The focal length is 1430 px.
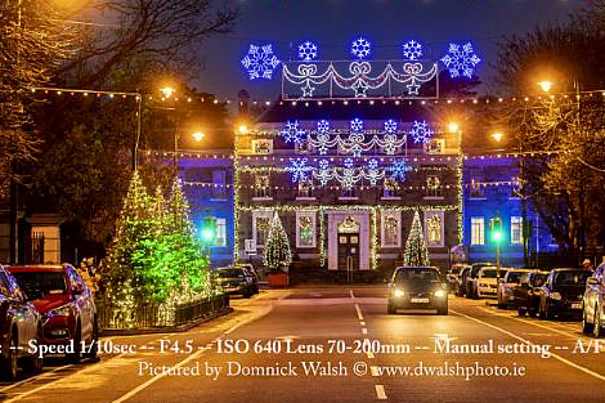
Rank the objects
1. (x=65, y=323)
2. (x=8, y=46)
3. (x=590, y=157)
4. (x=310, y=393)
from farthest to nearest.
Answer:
(x=590, y=157)
(x=8, y=46)
(x=65, y=323)
(x=310, y=393)

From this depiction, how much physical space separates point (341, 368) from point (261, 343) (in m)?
8.39

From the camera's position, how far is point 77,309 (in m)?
28.2

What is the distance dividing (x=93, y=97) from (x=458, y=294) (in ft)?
106

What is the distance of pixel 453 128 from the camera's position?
64.9m

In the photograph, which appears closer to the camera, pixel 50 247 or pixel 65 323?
pixel 65 323

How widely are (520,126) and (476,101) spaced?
27.4 ft

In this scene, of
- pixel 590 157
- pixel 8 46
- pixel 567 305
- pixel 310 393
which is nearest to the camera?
pixel 310 393

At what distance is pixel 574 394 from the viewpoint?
20.6m

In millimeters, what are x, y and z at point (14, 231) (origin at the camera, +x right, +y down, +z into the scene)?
(-7691, 790, 38278)

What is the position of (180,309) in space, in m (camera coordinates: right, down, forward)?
(-3.52, 3.13, 41.48)

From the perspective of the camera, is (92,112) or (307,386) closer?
(307,386)

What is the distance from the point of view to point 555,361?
1081 inches

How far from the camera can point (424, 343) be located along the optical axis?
1266 inches

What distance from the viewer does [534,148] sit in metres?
68.3

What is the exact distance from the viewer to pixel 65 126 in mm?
52674

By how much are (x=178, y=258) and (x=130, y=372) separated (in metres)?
16.7

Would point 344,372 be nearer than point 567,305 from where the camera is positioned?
Yes

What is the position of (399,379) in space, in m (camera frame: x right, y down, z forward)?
(1.54, 2.81, 22.66)

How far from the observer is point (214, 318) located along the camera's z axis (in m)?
47.8

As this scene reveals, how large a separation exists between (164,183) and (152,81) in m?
9.75

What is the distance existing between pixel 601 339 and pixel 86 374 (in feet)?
50.8

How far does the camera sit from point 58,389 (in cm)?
2224
